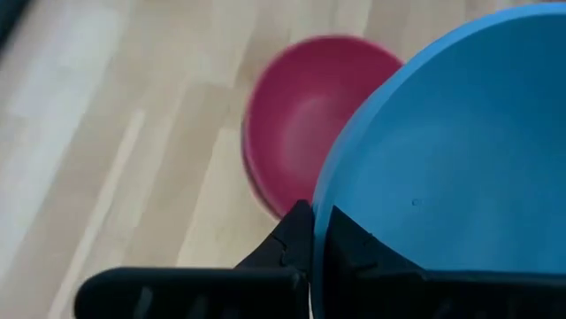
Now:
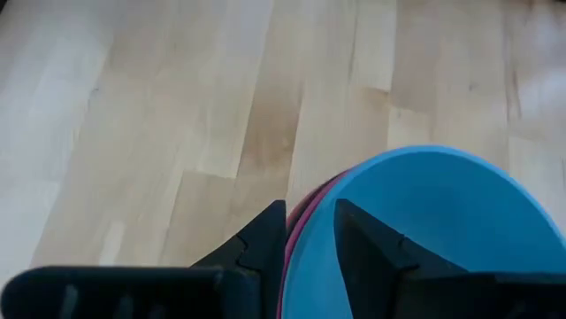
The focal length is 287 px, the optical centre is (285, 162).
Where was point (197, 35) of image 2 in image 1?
out of view
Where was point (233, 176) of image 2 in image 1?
[230, 86]
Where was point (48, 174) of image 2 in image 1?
[92, 69]
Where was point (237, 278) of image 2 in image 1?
on the gripper
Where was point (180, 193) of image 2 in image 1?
[189, 94]
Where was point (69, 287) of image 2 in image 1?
on the gripper
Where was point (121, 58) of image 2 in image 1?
out of view
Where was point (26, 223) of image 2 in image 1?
[74, 102]
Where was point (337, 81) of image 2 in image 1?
[319, 25]
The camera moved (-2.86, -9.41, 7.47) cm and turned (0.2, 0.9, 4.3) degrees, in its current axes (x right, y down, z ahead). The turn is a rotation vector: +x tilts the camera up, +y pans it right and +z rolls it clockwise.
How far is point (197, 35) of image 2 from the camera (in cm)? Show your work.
Match in image 1: out of view, so can't triangulate
Depth ≈ 28.7 cm
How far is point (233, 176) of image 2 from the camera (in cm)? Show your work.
Match in image 1: (230, 86)
Lens distortion: small
Without the rotation = (230, 86) rotated by (-0.2, -0.9, -4.3) degrees = (220, 91)
Parallax in y = 91 − 176 = -85 px
Pixels from centre = 91 − 162 = -71 px
Depth = (focal length × move down − pixels from centre × move ahead) ÷ parallax = (287 × (-9.41) − (-71) × 7.47) ÷ (-85) = (-2700.67 − (-530.37)) ÷ (-85) = -2170.3 ÷ (-85) = 25.5 cm
